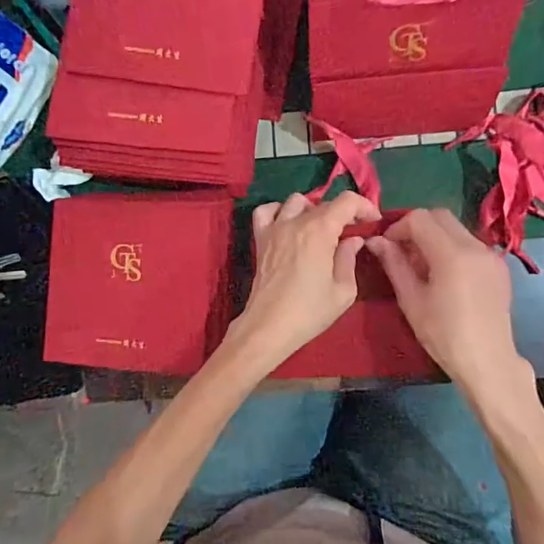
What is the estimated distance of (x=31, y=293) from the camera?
1.340 ft

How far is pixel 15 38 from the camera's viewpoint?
1.309 feet

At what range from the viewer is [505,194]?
1.223 ft

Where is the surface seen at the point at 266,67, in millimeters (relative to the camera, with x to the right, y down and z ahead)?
(-5, -174, 379)

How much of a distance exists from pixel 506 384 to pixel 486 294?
0.061 metres

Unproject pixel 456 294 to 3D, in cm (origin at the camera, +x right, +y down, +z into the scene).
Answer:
(12.2, 1.3, 32.8)

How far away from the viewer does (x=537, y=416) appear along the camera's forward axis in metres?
0.338

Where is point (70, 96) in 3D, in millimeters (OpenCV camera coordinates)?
(-153, -133, 329)

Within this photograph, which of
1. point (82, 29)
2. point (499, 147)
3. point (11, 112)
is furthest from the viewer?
point (11, 112)

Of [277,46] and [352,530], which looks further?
[352,530]

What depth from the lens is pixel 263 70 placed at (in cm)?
37.8

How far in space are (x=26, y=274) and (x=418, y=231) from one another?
1.096 ft

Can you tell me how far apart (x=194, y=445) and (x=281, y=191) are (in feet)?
0.715

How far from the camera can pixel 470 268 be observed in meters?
0.326

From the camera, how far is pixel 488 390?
13.10 inches

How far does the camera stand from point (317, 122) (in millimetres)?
378

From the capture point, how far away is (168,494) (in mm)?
333

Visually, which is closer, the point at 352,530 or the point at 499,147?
the point at 499,147

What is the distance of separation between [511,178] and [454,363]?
152mm

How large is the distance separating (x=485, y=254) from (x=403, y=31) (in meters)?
0.166

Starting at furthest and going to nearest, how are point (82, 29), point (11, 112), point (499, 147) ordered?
point (11, 112)
point (499, 147)
point (82, 29)

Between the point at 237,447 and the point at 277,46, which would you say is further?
the point at 237,447

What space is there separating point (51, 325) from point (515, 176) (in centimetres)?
39.3
